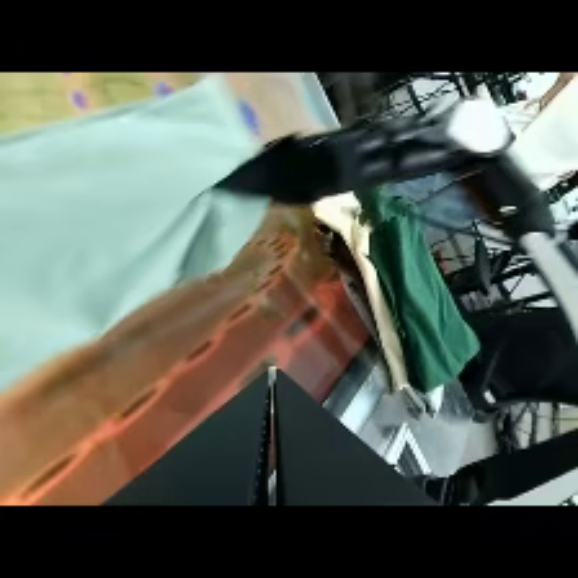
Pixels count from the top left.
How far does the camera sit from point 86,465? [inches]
The depth is 20.0in.
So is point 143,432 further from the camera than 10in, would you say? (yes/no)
yes
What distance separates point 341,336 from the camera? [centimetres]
93.5cm.
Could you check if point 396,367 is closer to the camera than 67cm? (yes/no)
no
